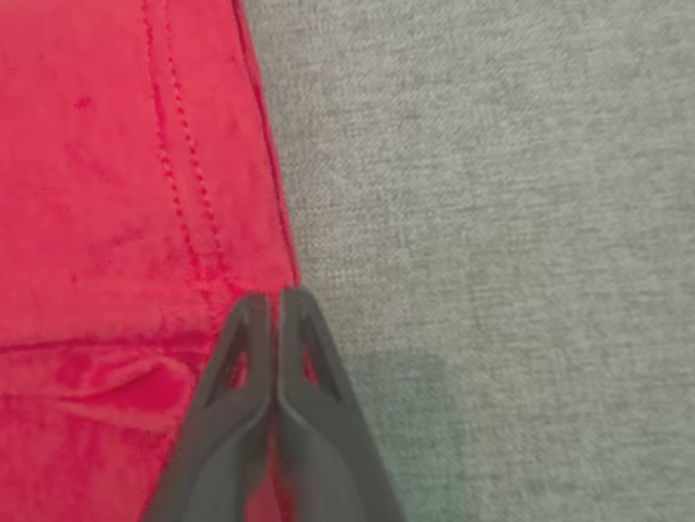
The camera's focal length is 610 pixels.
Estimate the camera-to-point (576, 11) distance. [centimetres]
I'd estimate 12.0cm.
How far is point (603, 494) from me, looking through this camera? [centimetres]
Its depth is about 10.3cm.
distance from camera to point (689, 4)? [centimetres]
Approximately 12.0cm.
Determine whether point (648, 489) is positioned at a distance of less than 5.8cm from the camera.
No.
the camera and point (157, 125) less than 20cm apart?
Yes.
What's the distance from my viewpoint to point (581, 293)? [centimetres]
The depth is 10.9cm.
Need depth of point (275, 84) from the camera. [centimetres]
It's 11.7cm away.
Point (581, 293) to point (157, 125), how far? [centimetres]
7.7cm or so.
